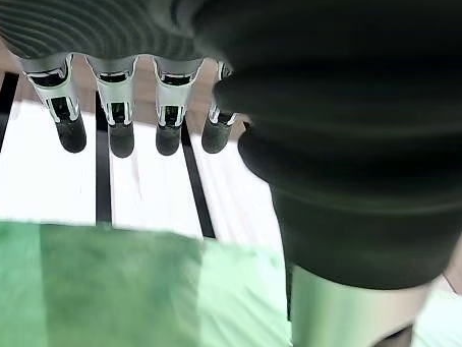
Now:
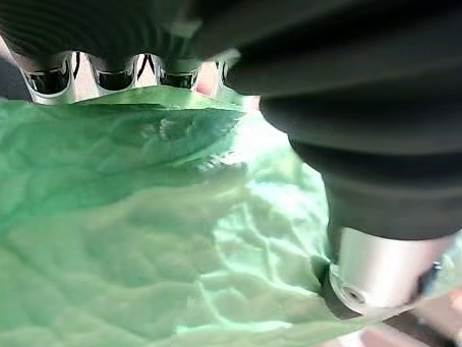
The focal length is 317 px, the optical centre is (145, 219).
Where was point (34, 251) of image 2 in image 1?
out of view
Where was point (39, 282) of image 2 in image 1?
out of view
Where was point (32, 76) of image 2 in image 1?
on the gripper
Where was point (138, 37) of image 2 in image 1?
on the gripper
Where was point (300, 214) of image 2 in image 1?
out of view
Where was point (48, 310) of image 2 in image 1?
out of view
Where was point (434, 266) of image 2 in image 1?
out of view
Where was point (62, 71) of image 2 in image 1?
on the gripper
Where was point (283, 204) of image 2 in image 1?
out of view
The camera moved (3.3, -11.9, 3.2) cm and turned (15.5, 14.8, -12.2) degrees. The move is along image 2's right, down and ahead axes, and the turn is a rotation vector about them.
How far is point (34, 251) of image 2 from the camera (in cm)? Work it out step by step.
In image 1: out of view, so can't triangulate
Depth by eye: about 8.8 cm
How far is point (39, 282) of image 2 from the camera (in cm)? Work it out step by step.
In image 1: out of view, so can't triangulate
Depth by eye: about 8.9 cm
